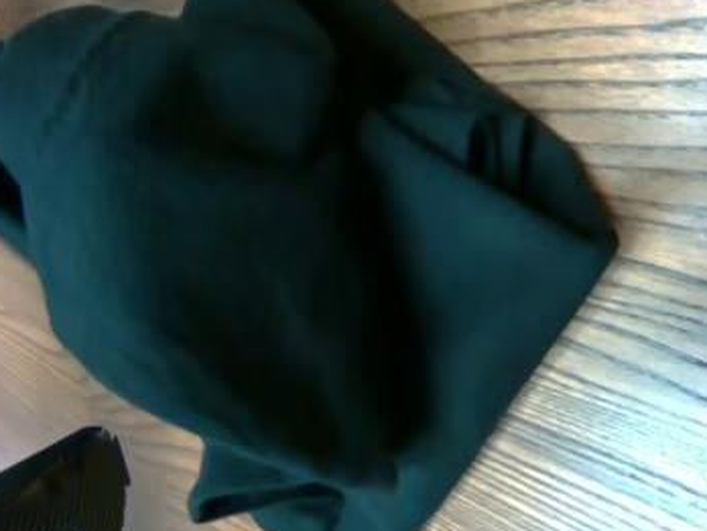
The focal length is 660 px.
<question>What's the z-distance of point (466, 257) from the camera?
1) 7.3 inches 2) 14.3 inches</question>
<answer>1</answer>
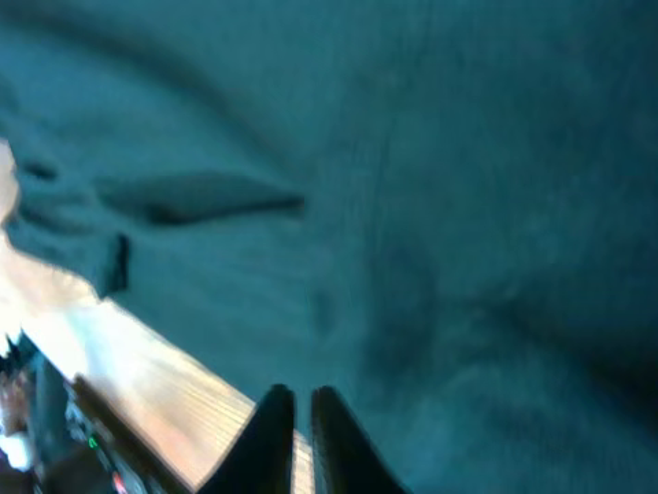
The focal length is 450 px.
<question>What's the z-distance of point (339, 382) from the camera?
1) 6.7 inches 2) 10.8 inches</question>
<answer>1</answer>
